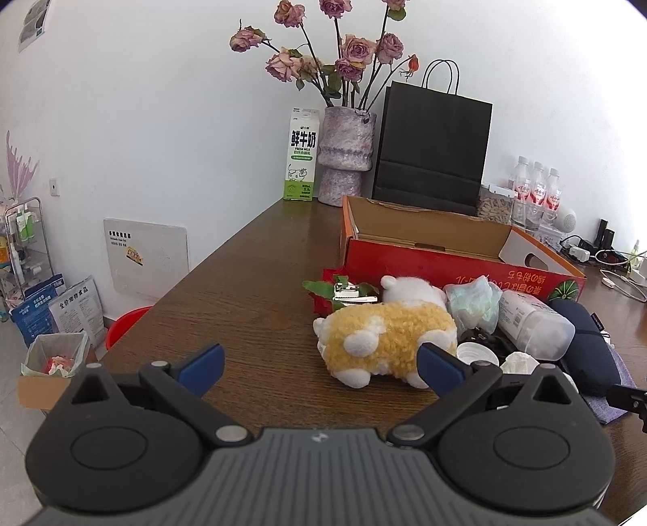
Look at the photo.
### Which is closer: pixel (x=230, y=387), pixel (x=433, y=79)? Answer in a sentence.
Comparing pixel (x=230, y=387) with pixel (x=433, y=79), the nearer to the camera is pixel (x=230, y=387).

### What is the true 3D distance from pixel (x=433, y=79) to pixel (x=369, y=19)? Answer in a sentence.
The distance of pixel (x=433, y=79) from pixel (x=369, y=19) is about 24.2 centimetres.

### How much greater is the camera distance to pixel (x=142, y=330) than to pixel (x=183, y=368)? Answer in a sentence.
Relative to pixel (x=183, y=368), pixel (x=142, y=330) is further back by 13.2 centimetres.

